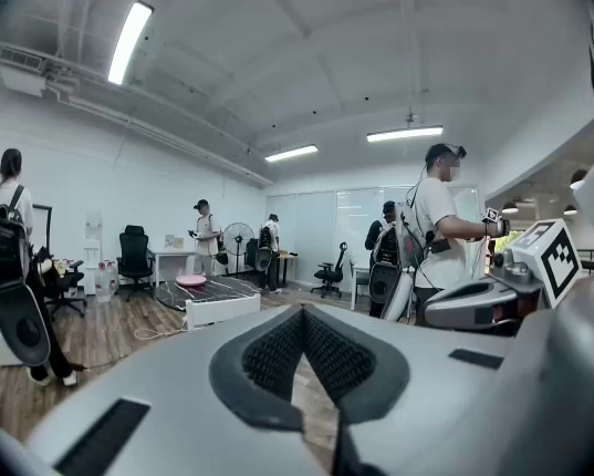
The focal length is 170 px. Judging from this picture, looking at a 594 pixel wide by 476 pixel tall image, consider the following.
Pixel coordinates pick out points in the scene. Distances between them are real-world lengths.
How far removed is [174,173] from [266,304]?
10.348 ft

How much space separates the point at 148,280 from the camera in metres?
2.51

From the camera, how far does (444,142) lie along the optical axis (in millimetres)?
2480

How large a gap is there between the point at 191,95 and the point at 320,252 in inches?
173.03

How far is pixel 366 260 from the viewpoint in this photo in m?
3.40

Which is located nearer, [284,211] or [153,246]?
[153,246]

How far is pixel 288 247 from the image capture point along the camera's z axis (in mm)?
4382

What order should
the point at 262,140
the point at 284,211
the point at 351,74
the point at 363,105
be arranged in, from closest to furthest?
the point at 351,74 → the point at 363,105 → the point at 262,140 → the point at 284,211

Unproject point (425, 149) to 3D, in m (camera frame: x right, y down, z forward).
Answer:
(2.738, -1.829, 2.719)

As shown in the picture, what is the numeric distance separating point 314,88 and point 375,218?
9.200ft

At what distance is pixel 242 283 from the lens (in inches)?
56.85

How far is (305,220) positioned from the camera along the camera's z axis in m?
4.15

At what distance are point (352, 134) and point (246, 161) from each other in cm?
284.9

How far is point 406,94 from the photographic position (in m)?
1.97

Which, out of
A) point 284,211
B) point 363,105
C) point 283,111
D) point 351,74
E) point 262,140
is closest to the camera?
point 351,74

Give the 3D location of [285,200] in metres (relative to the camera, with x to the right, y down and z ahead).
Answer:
(-0.306, -1.015, 4.473)

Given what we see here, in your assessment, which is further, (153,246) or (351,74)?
(153,246)

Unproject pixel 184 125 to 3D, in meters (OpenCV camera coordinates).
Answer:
(-2.467, -2.378, 2.744)

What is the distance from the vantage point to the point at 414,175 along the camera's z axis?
2897mm

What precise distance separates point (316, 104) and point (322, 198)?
209.0 centimetres

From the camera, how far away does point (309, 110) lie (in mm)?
2788

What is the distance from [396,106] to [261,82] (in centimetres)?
242.7

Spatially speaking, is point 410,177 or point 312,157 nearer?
point 410,177
